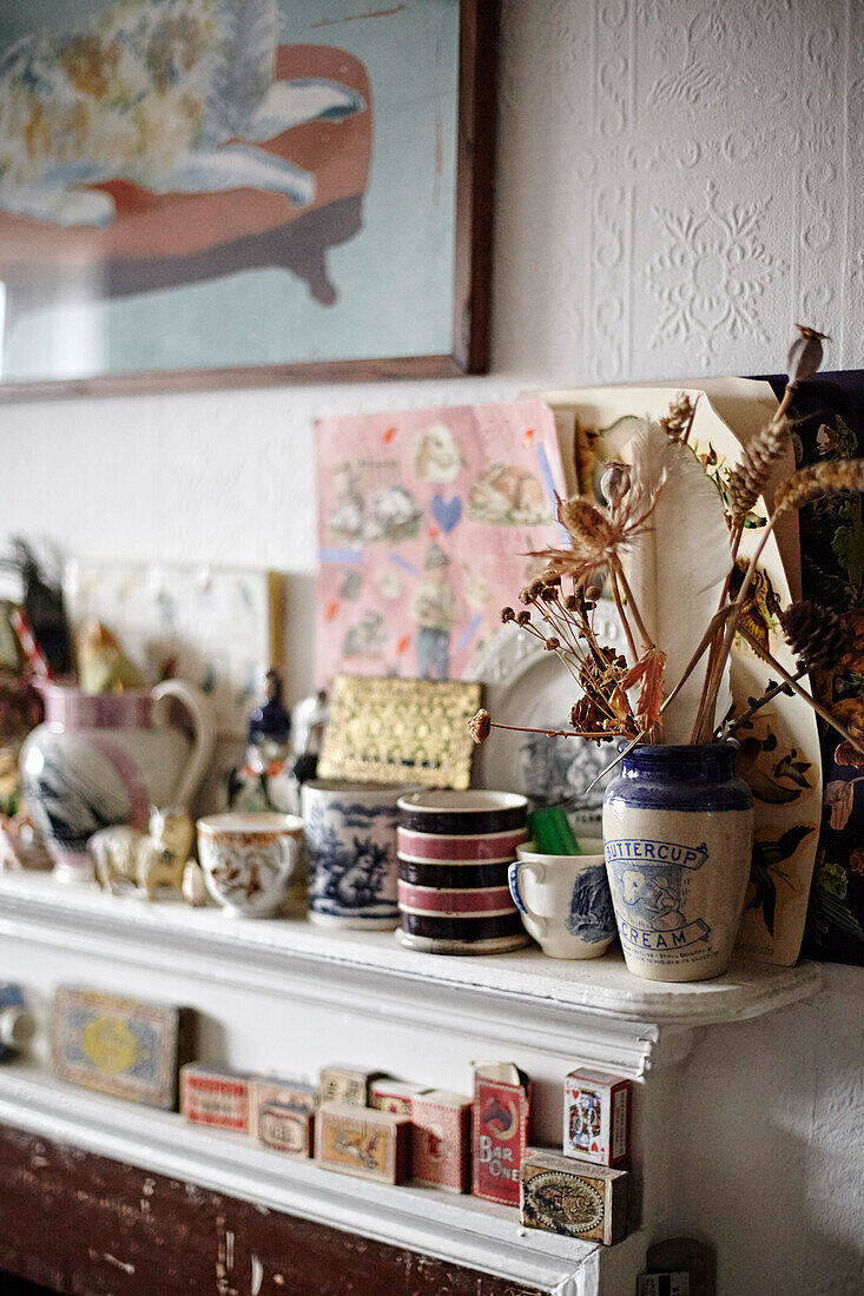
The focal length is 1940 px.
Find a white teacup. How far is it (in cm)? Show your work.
Position in the image: (564, 903)
Edge pixels: (520, 846), (604, 953)
Size in pixels = √((604 - 520)² + (953 - 846)²) = 136 px
True size ≈ 7.1 cm
Distance from the camera = focal length · true size / size in pixels = 1940 · 7.1 / 136 = 101.3 cm
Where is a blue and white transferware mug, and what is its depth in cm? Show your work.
Position in the image: (351, 853)
Edge pixels: (345, 782), (357, 927)
Size in pixels = √((357 - 345)² + (927 - 782)²) = 145 px
True size ≈ 8.1 cm
Distance from the camera = focal length · true size / size in pixels = 1940 · 8.1 / 145 = 108.4 cm
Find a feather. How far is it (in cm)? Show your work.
Position in the image: (678, 566)
Edge pixels: (654, 423), (687, 741)
Size in pixels = √((687 - 654)² + (741 - 423)²) = 320 px
True size ≈ 16.4 cm
Distance from the camera = focal length · true size / size in pixels = 1940 · 16.4 / 320 = 99.4 cm
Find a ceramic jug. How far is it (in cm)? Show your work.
Position in the image: (110, 765)
Edge pixels: (34, 821), (205, 698)
Size in pixels = √((205 - 34)² + (821 - 698)²) = 211 px
True size ≈ 13.3 cm
Distance from the camera = focal length · true size / size in pixels = 1940 · 13.3 / 211 = 122.3 cm
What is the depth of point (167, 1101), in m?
1.210
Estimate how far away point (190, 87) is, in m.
1.242
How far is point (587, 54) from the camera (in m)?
1.076
